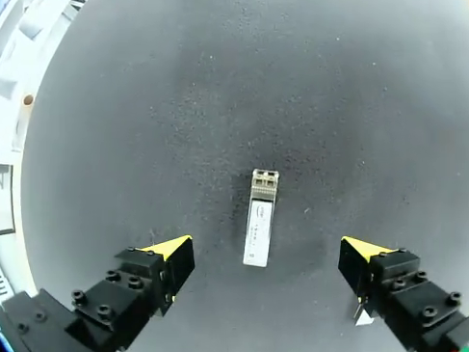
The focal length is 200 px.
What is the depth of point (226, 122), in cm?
12.0
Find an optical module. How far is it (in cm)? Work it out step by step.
Location: (258, 220)
Opposite edges: (247, 216), (272, 219)
Size in the image = sqrt((272 - 247)**2 + (219 - 216)**2) = 25 px
Real size ~ 1.4 cm
Distance from the camera = focal length * real size / size in the image = 200 * 1.4 / 25 = 11.2 cm
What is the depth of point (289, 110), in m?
0.119
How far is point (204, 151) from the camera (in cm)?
11.8
